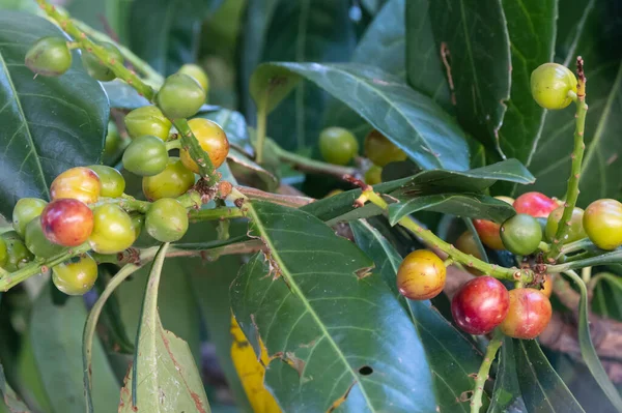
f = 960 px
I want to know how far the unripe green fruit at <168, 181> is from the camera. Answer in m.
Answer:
about 0.213 meters
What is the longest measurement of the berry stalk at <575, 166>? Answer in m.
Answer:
about 0.045 meters
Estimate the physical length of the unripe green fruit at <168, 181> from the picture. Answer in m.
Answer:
about 0.012 meters
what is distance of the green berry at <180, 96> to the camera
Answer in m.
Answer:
about 0.188 meters
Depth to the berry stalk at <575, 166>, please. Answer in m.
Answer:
about 0.206 meters
